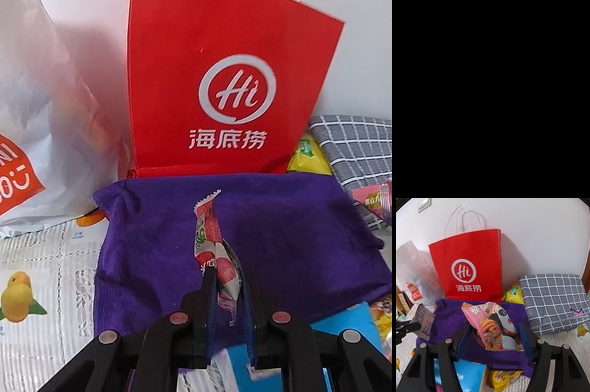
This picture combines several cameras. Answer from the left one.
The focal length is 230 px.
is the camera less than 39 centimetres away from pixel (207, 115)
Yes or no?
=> yes
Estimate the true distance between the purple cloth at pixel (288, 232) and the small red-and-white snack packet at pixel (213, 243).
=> approx. 20.8 centimetres
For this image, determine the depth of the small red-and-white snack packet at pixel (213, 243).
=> approx. 11.6 centimetres
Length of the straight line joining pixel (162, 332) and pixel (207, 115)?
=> approx. 22.3 centimetres
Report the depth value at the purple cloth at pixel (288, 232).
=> approx. 28.8 centimetres
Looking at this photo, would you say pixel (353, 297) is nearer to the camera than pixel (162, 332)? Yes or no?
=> no
